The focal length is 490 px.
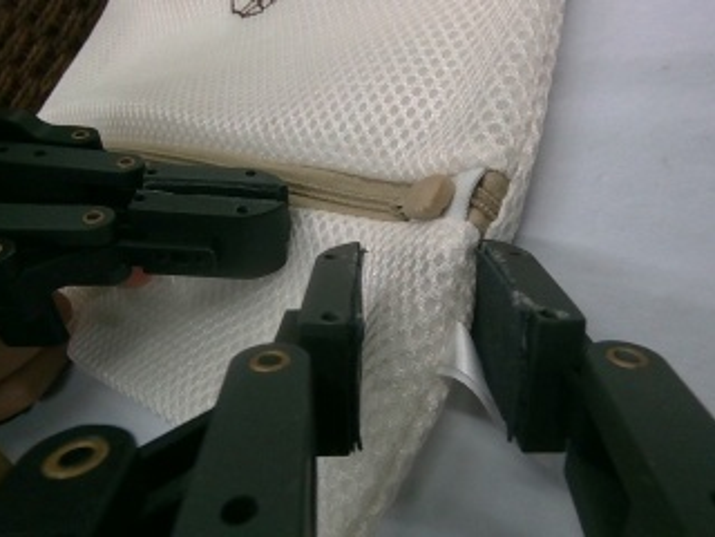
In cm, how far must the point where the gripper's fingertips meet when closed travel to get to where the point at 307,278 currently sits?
3.7

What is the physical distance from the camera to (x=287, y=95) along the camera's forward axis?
16.5 cm

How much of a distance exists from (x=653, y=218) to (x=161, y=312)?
151 mm

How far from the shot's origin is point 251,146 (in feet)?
0.534

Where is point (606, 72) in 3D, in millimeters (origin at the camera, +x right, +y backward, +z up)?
(62, -117, 49)

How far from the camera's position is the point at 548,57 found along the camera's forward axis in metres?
0.110

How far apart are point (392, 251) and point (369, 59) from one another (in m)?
0.076

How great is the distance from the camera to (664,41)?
0.111 metres

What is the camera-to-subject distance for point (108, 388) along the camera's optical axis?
0.603ft

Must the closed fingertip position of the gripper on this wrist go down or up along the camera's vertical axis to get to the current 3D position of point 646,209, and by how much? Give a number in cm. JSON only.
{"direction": "up", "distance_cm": 2.1}

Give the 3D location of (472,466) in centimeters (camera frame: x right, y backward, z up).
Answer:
(2.5, -10.2, -4.2)

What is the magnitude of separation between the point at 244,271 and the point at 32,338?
7.1 cm

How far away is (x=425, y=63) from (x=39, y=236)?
0.108 m

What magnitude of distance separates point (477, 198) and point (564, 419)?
0.048m

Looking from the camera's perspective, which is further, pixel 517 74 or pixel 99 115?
pixel 99 115

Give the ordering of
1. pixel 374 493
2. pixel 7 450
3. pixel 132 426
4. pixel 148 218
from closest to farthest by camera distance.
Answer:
pixel 374 493 → pixel 148 218 → pixel 132 426 → pixel 7 450

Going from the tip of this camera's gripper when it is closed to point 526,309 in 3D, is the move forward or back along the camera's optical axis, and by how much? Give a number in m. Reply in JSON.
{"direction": "back", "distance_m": 0.038}

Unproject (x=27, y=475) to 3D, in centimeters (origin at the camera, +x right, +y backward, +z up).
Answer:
(-3.7, -5.7, -2.3)

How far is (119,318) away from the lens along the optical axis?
0.183 meters

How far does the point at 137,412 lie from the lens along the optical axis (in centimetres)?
17.0

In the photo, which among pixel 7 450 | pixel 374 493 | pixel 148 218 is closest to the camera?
pixel 374 493

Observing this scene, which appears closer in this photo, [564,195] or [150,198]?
[564,195]

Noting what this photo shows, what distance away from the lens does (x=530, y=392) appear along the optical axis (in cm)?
7.3

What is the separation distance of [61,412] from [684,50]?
0.236 m

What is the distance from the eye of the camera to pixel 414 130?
0.409 ft

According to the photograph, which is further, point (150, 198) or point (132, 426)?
point (132, 426)

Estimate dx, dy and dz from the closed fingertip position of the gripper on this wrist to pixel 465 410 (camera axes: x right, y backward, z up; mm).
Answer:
(4, 19, -19)
